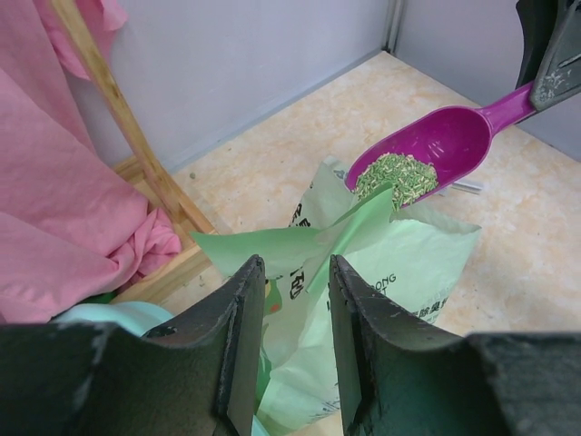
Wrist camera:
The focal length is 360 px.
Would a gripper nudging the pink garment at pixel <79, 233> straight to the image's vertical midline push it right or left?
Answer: Right.
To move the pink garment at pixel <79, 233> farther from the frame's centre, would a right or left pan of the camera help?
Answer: Right.
